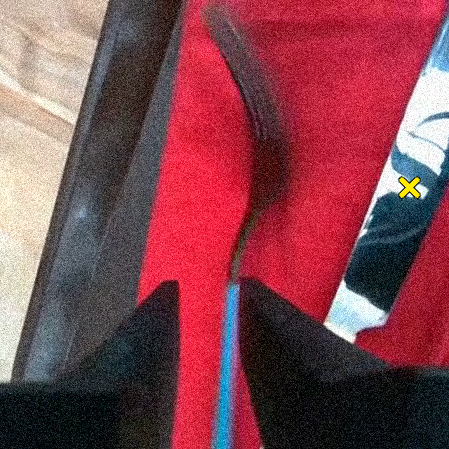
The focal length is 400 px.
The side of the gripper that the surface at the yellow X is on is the right.
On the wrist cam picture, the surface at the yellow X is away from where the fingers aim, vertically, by 0.03 m up.
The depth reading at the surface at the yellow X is 0.11 m.
